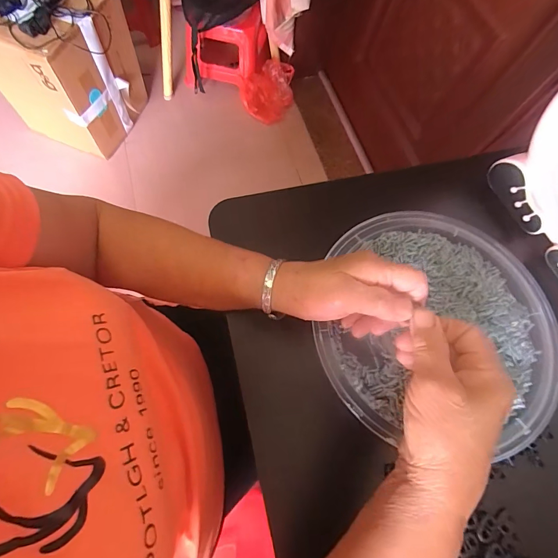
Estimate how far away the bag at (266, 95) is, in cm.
136.0
